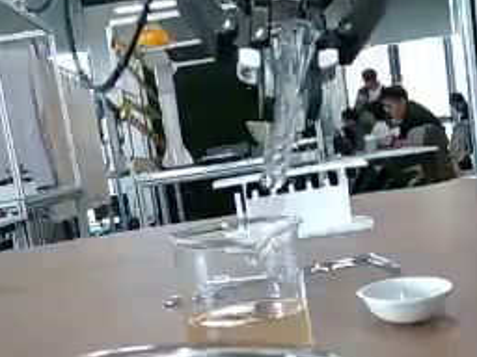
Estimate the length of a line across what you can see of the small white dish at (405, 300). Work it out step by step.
Physical size ≈ 5.7 cm
Edges: (364, 301), (446, 301)
Size in pixels = 446 − 364 = 82 px
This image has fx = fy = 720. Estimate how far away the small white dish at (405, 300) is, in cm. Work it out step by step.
Distance from the camera = focal length × physical size ÷ size in pixels = 720 × 5.7 ÷ 82 = 50.0 cm
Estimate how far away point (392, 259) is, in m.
0.779
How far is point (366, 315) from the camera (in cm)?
57.0
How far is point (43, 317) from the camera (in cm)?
75.4
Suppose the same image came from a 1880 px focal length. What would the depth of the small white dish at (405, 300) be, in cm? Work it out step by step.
Distance from the camera = focal length × physical size ÷ size in pixels = 1880 × 5.7 ÷ 82 = 130.7 cm
